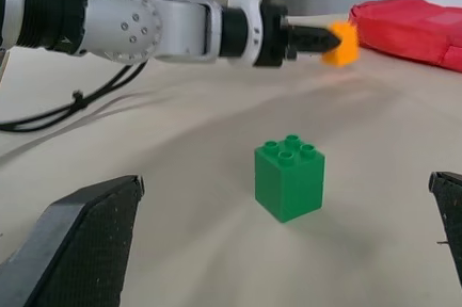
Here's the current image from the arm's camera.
For someone behind the camera facing the same way, is the orange-yellow cube at (345, 53) on their right-hand side?
Answer: Yes.
Which way must the camera pan, right or left, for the orange-yellow cube at (345, 53) to leave the frame without ever passing the middle?
Answer: Left.
